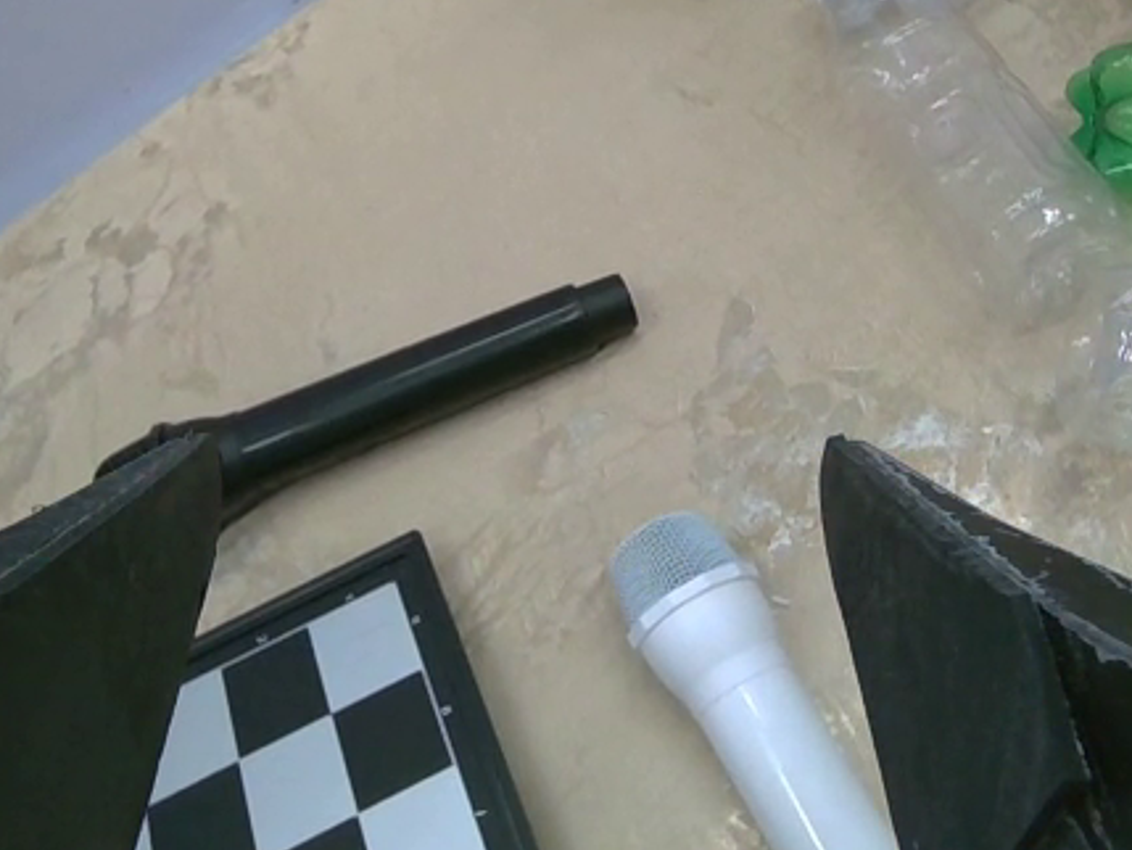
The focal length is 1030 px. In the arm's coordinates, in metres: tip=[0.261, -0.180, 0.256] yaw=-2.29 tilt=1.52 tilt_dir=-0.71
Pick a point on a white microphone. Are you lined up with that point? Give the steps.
White microphone: at (755, 706)
Where the gripper would land, going straight down: (717, 816)
Gap right in the image ≈ 0.018 m
Gap up in the image ≈ 0.024 m
Image right, in the arm's axes = (cos(yaw), sin(yaw)) = (cos(-2.29), sin(-2.29)) = (-0.659, -0.752)
Image up, in the arm's axes = (-sin(yaw), cos(yaw)) = (0.752, -0.659)
Move = gap right · image right + gap up · image up = 0.018 · (-0.659, -0.752) + 0.024 · (0.752, -0.659) = (0.006, -0.029) m
New position = tip + move = (0.261, -0.180) + (0.006, -0.029) = (0.267, -0.209) m
Distance to move = √(0.006² + (-0.029)²) = 0.030 m
Lined up (within 0.02 m)? 0.030 ≥ 0.02, so no
